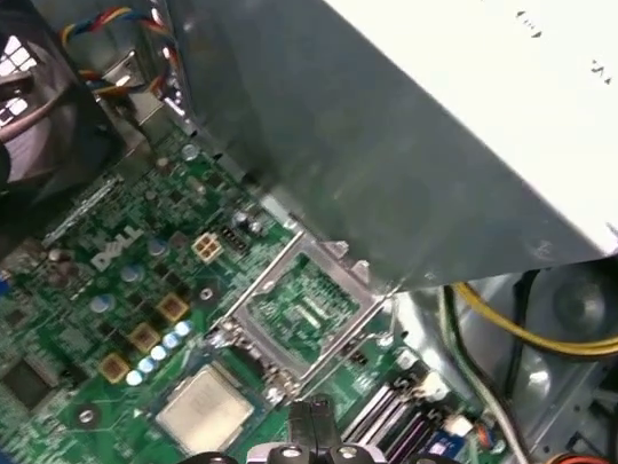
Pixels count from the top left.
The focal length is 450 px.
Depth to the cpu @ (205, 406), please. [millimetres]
201 mm
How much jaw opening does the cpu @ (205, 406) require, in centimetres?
3.6 cm
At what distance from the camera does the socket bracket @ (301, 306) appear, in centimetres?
21.9 cm
